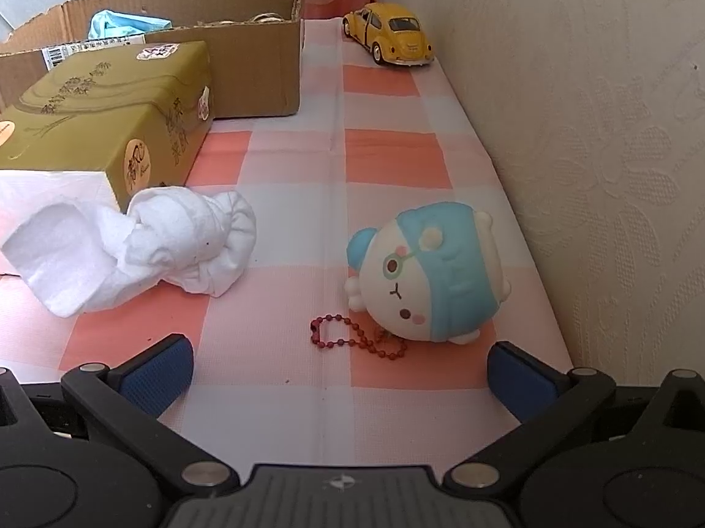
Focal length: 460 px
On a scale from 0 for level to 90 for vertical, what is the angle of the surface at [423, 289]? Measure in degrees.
Approximately 57 degrees.
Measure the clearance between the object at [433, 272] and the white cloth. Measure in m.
Approximately 0.036 meters.
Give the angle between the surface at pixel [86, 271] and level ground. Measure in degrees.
Approximately 46 degrees.
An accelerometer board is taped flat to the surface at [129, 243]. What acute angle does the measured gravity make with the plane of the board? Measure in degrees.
Approximately 52 degrees.
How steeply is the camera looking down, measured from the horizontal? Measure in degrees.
Approximately 46 degrees.
